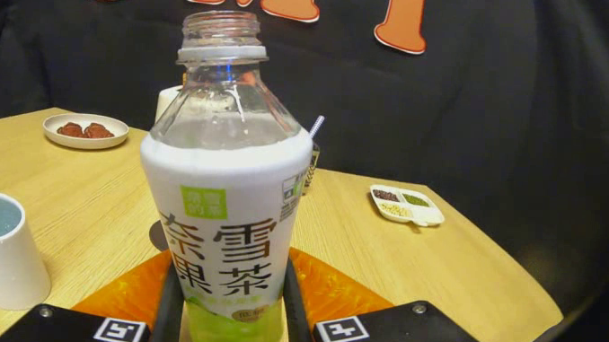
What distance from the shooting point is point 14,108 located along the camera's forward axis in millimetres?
601

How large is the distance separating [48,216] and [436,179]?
86.6cm

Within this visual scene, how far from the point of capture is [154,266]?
0.117m

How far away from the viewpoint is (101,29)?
557mm

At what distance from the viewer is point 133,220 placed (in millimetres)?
296

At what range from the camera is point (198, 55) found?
0.077m

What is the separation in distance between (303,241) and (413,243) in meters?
0.190

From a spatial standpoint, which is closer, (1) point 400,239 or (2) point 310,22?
(1) point 400,239

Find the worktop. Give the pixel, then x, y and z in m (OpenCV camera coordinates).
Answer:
(83, 197), at (-0.272, 0.051, 0.295)

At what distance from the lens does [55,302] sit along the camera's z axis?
15.2 centimetres

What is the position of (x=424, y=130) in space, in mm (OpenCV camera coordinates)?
(323, -108, 733)

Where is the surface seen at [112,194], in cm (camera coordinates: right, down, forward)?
(-24.7, 4.4, 32.9)

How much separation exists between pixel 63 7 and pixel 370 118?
0.955 meters

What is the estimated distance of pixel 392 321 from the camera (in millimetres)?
80

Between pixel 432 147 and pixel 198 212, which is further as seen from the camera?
pixel 432 147

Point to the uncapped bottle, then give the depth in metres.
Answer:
[226, 188], 0.076 metres

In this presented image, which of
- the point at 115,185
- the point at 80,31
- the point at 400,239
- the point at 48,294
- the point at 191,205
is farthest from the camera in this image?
the point at 80,31

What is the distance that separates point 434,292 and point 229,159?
1.240 ft

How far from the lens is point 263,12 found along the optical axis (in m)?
0.575
